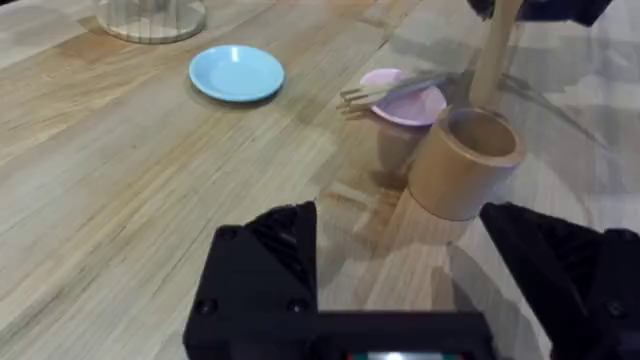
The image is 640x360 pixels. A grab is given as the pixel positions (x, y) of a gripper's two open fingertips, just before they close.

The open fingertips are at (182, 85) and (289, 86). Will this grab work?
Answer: Yes

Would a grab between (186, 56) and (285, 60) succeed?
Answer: No

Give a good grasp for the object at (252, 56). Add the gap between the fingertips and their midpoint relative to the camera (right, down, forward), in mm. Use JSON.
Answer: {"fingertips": [[183, 77], [288, 81]], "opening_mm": 90, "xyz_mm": [-70, -91, 319]}

